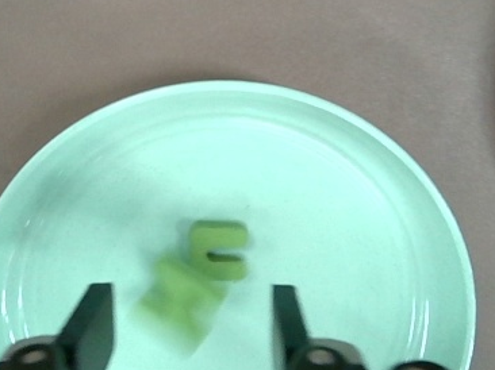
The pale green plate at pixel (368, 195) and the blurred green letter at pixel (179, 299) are 9 cm apart.
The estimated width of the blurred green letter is 3 cm.
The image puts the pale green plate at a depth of 20 cm.
